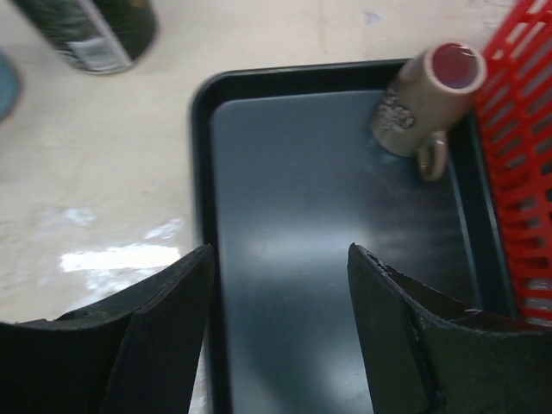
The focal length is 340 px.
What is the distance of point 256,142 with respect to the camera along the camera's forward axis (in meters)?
0.300

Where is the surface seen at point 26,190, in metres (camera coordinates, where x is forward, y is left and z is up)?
(0.284, 0.218, 0.019)

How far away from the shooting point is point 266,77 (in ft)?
0.951

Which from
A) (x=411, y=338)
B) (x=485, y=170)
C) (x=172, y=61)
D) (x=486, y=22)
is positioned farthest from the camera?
(x=486, y=22)

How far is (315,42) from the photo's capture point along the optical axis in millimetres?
323

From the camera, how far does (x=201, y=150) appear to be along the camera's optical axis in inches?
11.07

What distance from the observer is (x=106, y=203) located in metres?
0.285

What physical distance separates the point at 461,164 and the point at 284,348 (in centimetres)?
21.8

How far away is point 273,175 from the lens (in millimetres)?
295

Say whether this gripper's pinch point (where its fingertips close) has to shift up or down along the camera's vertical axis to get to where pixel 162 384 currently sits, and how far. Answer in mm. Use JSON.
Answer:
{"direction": "down", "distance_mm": 26}

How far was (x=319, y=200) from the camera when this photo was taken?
29.3 cm

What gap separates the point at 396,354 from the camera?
0.083 m

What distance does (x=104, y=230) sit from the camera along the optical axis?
28.1 centimetres

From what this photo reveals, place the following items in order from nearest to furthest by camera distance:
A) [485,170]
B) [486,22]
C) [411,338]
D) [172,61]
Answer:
[411,338] → [485,170] → [172,61] → [486,22]

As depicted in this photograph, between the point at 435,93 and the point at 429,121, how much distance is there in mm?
26

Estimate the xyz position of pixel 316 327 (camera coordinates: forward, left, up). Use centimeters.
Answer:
(27.3, -2.7, -9.3)

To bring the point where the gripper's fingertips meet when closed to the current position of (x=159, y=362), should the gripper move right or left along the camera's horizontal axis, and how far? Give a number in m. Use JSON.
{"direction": "left", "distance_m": 0.029}

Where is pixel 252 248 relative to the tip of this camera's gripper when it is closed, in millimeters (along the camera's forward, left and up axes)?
(133, 24, -12)

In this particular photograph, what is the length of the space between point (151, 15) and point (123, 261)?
21.4 cm

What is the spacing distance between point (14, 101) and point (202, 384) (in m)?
0.289

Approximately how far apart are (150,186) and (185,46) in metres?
0.139

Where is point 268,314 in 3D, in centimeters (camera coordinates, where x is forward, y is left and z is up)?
(27.3, 1.1, -8.2)

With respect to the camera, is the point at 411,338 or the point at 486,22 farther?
the point at 486,22

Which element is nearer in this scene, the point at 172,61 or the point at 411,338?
the point at 411,338

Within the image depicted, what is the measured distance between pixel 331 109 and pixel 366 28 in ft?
0.310

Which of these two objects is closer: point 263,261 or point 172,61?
point 263,261

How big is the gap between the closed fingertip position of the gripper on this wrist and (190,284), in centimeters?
4.9
